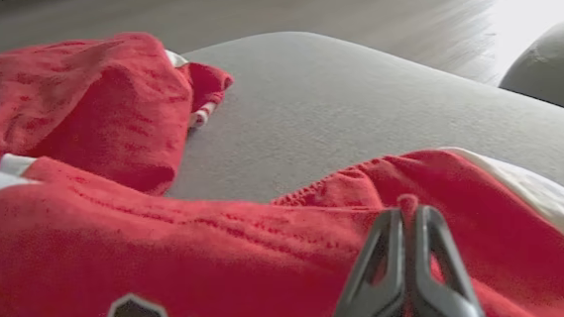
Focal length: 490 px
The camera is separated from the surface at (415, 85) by 38 centimetres.
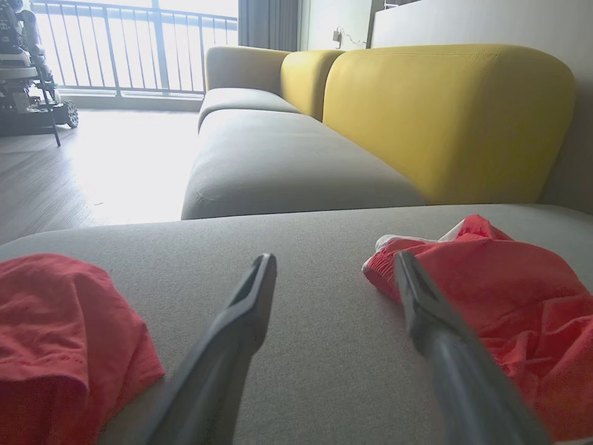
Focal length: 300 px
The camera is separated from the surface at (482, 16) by 95 centimetres.
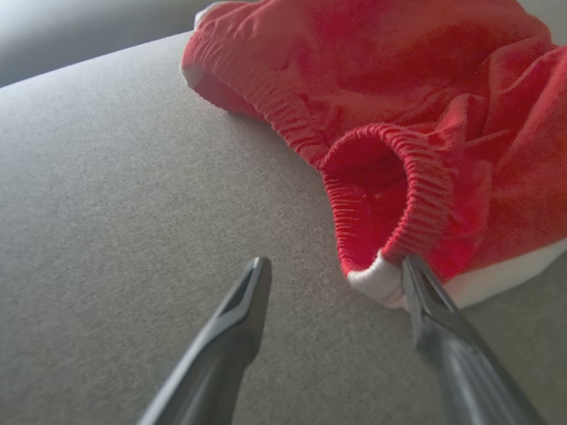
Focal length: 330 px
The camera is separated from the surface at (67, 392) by 11 centimetres.
